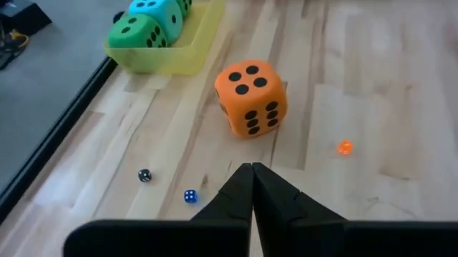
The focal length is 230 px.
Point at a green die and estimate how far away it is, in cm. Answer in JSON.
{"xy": [132, 34], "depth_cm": 39.9}
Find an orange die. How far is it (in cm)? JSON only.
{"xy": [248, 84], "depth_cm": 29.3}
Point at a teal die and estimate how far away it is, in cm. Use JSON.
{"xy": [162, 11], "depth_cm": 43.6}
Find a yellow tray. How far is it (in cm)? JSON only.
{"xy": [179, 59], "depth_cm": 40.9}
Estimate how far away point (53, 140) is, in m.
0.39
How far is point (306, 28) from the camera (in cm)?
45.9
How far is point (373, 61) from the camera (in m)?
0.39
